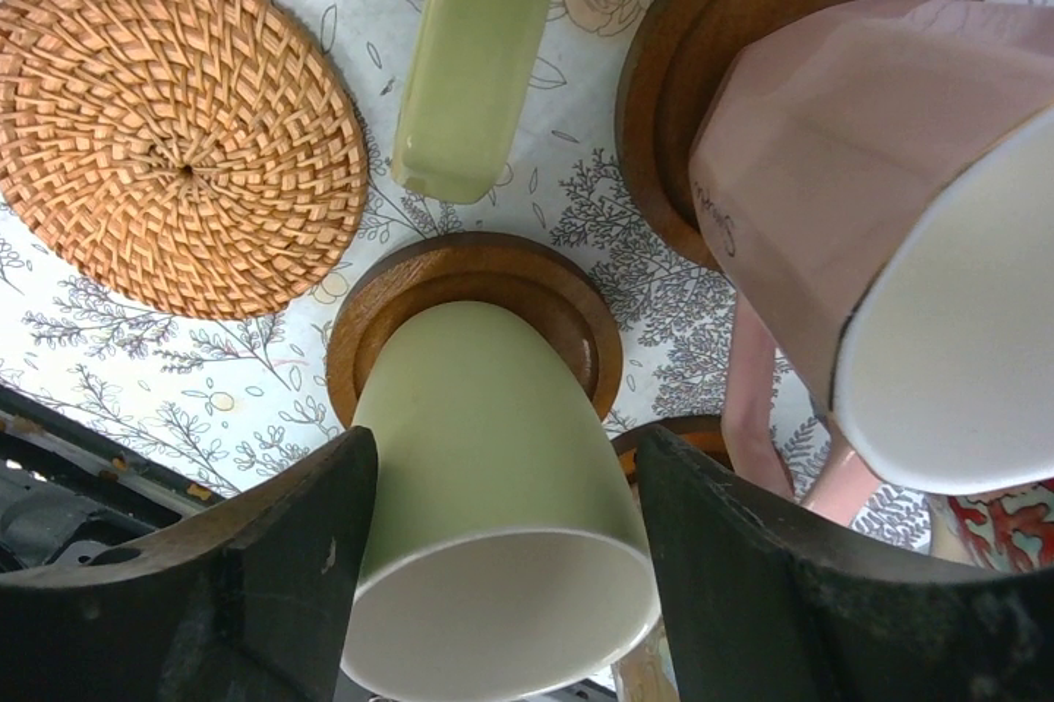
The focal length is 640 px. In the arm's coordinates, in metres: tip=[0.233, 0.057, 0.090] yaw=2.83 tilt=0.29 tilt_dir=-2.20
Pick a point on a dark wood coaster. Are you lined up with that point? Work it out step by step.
Dark wood coaster: pixel (483, 266)
Spot straight below the gripper: (506, 435)
Offset right in the picture ≈ -0.001 m
Offset up in the picture ≈ 0.006 m
Picture right, in the arm's axes = (cos(yaw), sin(yaw)) = (cos(2.83), sin(2.83)) = (-0.952, 0.307)
Picture up, in the arm's axes = (-sin(yaw), cos(yaw)) = (-0.307, -0.952)
Move = offset right × picture right + offset up × picture up = -0.001 × (-0.952, 0.307) + 0.006 × (-0.307, -0.952) = (-0.001, -0.006) m
Target = tip + move = (0.233, 0.057) + (-0.001, -0.006) = (0.232, 0.051) m
Length of the move = √((-0.001)² + (-0.006)²) = 0.006 m
Lined up (within 0.02 m)? 0.006 < 0.02, so yes
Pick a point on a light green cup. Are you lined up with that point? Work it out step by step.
Light green cup: pixel (510, 595)
Spot straight below the gripper: (506, 435)
Offset right in the picture ≈ 0.000 m
Offset up in the picture ≈ -0.059 m
Picture right, in the arm's axes = (cos(yaw), sin(yaw)) = (cos(2.83), sin(2.83)) = (-0.952, 0.307)
Picture up, in the arm's axes = (-sin(yaw), cos(yaw)) = (-0.307, -0.952)
Move = offset right × picture right + offset up × picture up = 0.000 × (-0.952, 0.307) + (-0.059) × (-0.307, -0.952) = (0.018, 0.056) m
Target = tip + move = (0.233, 0.057) + (0.018, 0.056) = (0.251, 0.113) m
Length of the move = √(0.018² + 0.056²) = 0.059 m
Lined up (within 0.02 m)? 0.059 ≥ 0.02, so no
